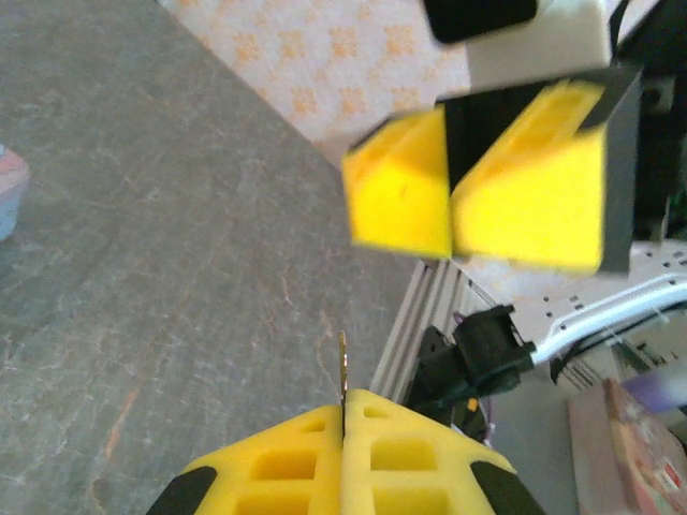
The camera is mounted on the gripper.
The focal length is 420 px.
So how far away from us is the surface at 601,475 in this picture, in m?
Approximately 0.600m.
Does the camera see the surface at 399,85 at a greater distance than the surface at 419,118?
Yes.
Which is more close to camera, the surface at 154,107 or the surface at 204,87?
The surface at 154,107.
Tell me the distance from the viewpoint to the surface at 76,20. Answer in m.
Approximately 0.570m.
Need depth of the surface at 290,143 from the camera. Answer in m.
Approximately 0.717m.
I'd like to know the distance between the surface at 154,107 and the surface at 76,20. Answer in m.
Approximately 0.166m.
